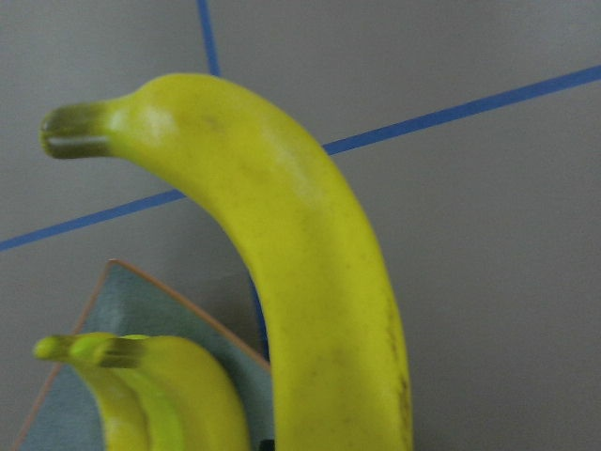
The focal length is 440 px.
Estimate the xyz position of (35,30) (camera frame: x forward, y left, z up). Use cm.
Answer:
(43.4, 26.6, 19.7)

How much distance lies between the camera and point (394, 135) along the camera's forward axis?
1.117 feet

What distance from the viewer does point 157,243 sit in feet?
1.22

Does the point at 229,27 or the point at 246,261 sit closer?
the point at 246,261

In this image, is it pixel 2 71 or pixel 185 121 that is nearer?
pixel 185 121

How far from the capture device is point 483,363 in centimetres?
30.5

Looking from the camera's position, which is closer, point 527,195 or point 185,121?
point 185,121

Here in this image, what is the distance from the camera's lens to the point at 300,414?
111 millimetres

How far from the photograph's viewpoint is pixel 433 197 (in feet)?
1.07

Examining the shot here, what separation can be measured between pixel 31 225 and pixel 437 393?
379 mm

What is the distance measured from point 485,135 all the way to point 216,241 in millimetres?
225

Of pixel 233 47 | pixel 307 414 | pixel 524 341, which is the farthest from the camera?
pixel 233 47

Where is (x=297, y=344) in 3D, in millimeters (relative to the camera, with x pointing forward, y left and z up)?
(112, 1, -30)

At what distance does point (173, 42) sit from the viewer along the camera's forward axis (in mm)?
396

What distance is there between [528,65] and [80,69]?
39.2cm

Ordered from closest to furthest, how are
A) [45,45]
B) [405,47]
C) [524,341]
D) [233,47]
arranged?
[524,341] < [405,47] < [233,47] < [45,45]

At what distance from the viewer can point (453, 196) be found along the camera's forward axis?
1.064 feet

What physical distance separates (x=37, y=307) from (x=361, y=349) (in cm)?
38.4

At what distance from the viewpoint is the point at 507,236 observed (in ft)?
1.02

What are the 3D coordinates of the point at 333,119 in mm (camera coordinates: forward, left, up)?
(353, -27, 87)

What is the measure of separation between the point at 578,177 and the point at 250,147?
0.28 meters

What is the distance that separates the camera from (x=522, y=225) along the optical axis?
0.31m
